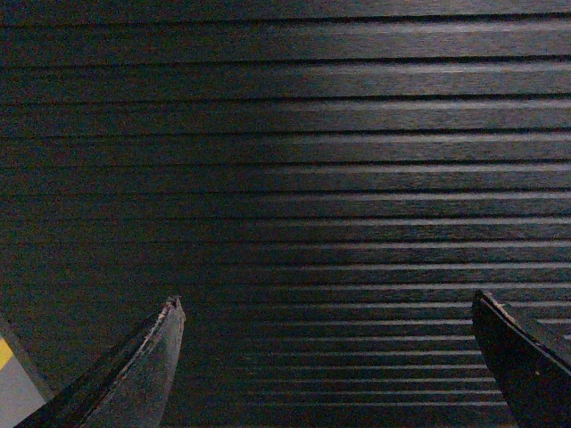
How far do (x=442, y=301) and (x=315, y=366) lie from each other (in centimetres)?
14.2

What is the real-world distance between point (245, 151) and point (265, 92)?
0.04 metres

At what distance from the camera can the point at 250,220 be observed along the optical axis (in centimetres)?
28.3

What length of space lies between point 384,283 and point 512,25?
0.687 ft

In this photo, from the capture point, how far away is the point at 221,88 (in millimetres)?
235

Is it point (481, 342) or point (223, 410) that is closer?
point (481, 342)

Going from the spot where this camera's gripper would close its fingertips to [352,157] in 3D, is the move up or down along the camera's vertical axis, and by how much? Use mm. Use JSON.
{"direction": "up", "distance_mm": 69}

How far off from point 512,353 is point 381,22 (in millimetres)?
205

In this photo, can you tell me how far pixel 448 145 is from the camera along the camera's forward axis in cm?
25.5

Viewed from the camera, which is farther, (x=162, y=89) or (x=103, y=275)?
(x=103, y=275)

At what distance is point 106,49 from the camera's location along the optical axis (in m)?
0.23

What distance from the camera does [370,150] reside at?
257mm

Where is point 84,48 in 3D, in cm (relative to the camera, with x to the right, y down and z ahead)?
(-13.3, -10.9, 22.4)

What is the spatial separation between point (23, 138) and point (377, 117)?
253mm

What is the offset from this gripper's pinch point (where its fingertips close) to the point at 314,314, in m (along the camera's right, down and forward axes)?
(0.009, 0.065, 0.235)

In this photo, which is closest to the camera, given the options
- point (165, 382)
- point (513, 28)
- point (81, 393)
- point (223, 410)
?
point (81, 393)

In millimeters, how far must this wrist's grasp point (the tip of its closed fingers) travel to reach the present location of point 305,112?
171

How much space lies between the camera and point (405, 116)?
245mm

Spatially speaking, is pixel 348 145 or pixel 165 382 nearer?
pixel 165 382

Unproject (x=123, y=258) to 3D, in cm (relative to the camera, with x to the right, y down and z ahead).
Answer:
(-14.5, 3.1, 30.3)

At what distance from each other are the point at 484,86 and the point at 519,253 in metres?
0.15

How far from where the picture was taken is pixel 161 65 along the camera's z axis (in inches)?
9.04

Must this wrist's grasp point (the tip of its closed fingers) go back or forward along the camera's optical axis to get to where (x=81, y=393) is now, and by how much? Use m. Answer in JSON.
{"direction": "back", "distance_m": 0.034}

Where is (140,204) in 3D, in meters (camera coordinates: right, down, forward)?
(-0.121, -0.013, 0.279)

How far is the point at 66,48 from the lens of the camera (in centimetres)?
22.5

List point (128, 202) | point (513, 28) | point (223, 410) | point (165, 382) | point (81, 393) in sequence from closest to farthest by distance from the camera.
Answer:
point (81, 393), point (165, 382), point (513, 28), point (128, 202), point (223, 410)

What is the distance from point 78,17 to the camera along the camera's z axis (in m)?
0.21
